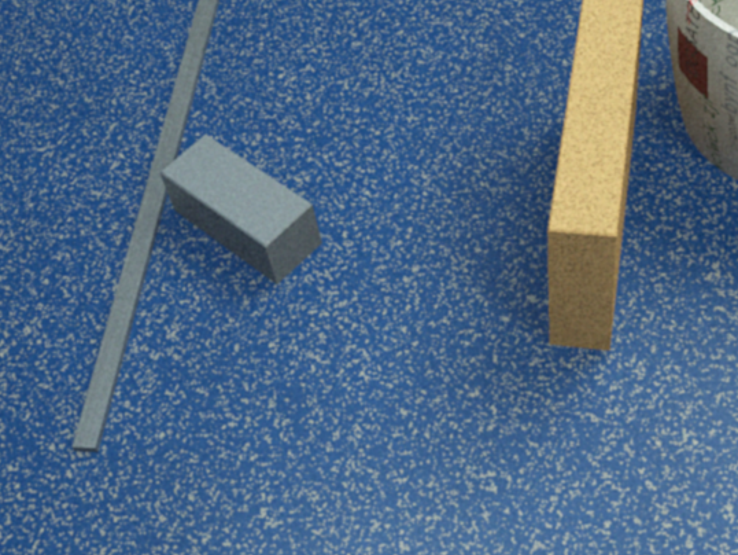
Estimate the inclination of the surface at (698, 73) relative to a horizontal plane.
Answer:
~84 deg
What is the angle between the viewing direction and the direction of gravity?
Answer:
~37 deg
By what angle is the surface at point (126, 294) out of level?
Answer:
~0 deg
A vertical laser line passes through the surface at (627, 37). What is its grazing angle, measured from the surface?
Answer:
~90 deg
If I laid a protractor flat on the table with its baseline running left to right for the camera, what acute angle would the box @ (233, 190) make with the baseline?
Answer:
~43 deg
